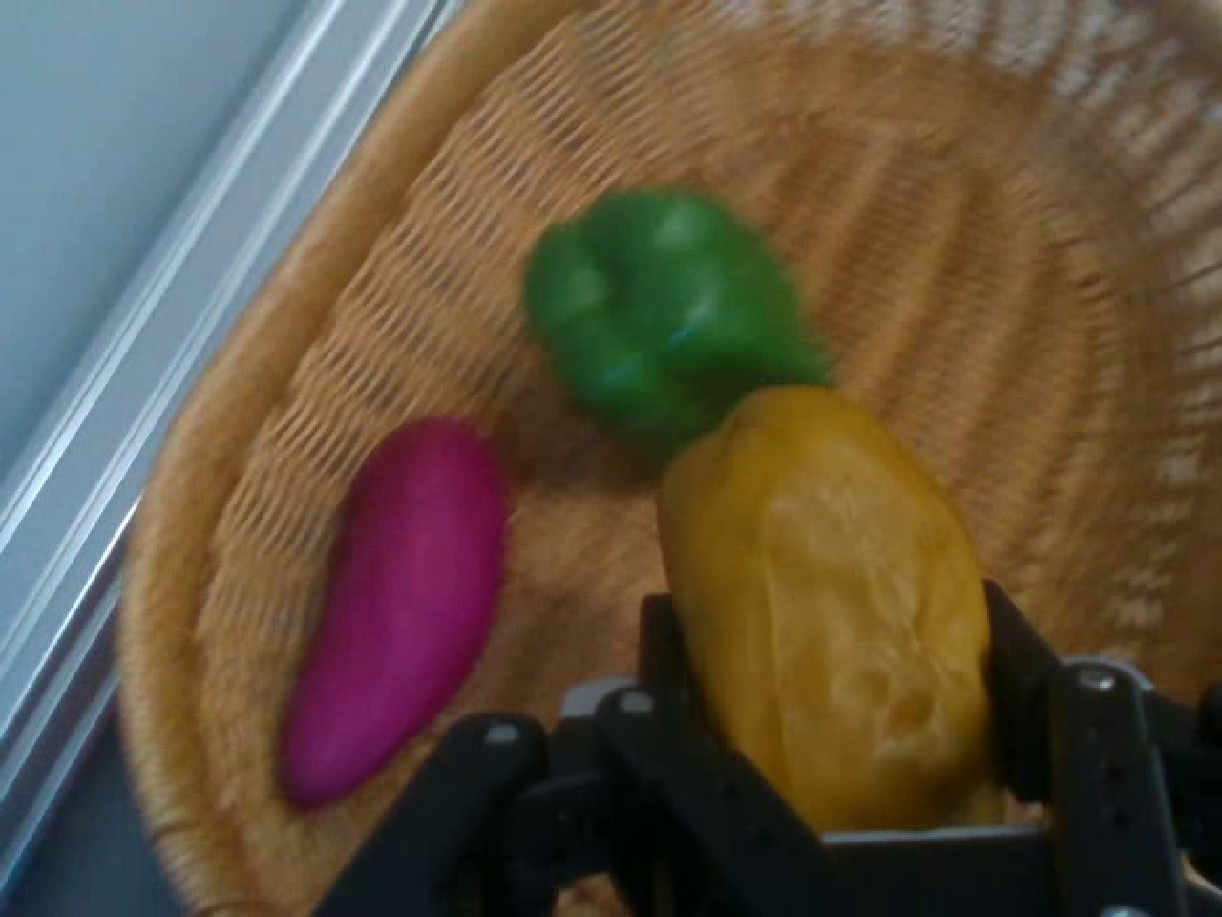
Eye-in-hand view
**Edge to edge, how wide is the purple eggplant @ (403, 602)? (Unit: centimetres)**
4.5

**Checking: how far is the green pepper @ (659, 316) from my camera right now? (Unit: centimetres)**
29.2

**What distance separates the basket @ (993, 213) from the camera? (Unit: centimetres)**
36.3

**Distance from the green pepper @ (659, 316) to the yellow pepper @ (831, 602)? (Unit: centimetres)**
14.7

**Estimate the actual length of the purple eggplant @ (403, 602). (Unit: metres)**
0.105

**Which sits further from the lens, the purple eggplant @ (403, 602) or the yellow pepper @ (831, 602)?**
purple eggplant

